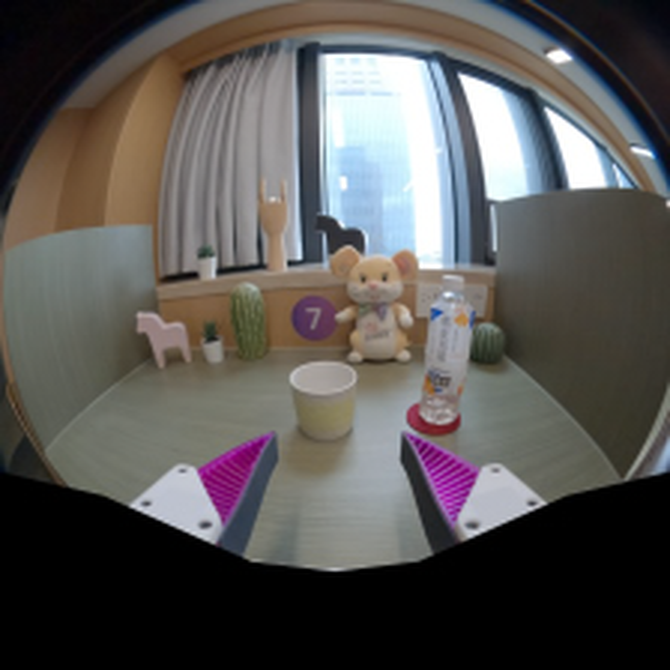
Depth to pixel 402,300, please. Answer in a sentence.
The camera sees pixel 402,300 at a depth of 25.1 inches.
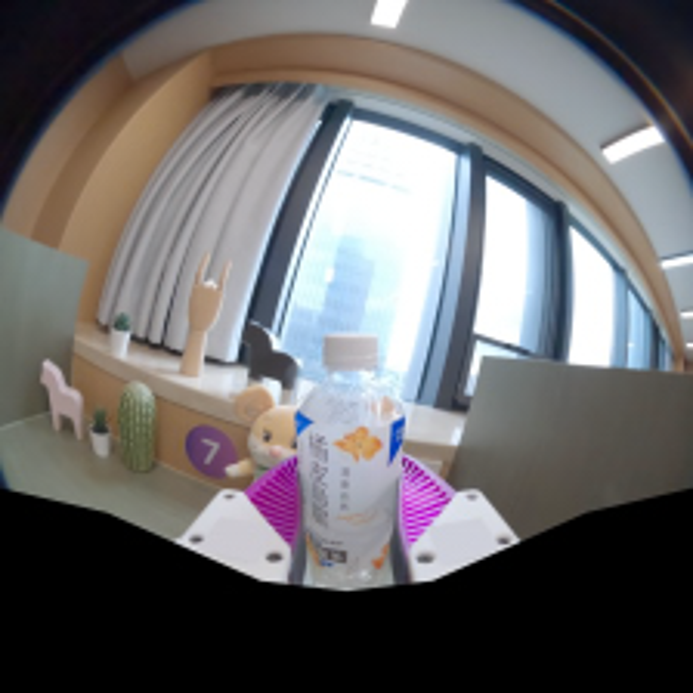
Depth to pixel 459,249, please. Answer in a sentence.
The camera sees pixel 459,249 at a depth of 43.6 inches.
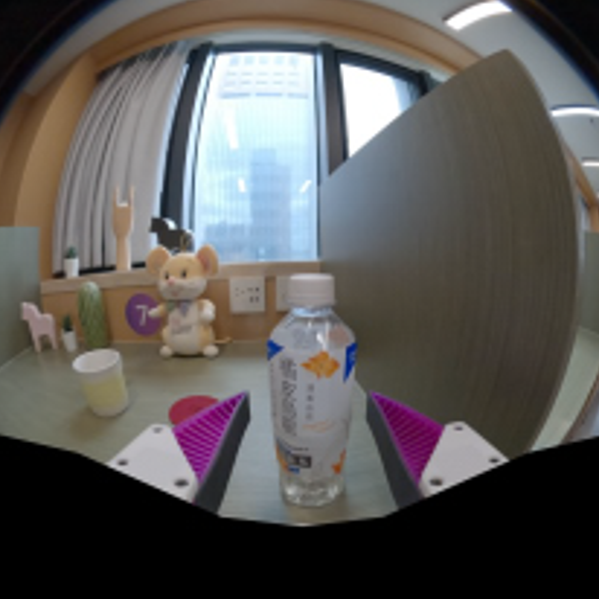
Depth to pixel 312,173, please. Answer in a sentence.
The camera sees pixel 312,173 at a depth of 49.1 inches.
